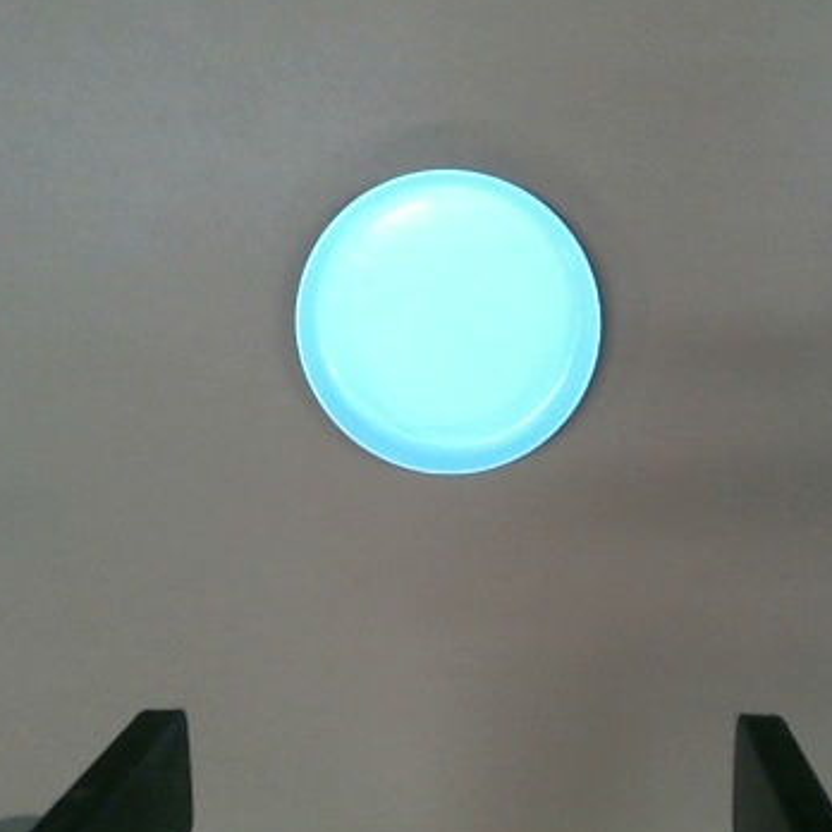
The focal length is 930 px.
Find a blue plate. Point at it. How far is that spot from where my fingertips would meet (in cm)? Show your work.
Where the fingertips would meet: at (461, 767), depth ≈ 16.4 cm
Blue plate: at (450, 309), depth ≈ 57.7 cm
Ahead = object depth - fingertip depth = 57.7 - 16.4 = 41.3 cm
Right of the fingertips ≈ -3.2 cm
Down from the fingertips ≈ -12.9 cm
Straight-line distance = √(ahead² + right² + down²) = √(41.3² + (-3.2)² + (-12.9)²) = 43.4 cm
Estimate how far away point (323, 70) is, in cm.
55.1
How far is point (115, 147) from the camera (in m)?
0.56
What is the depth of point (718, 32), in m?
0.55
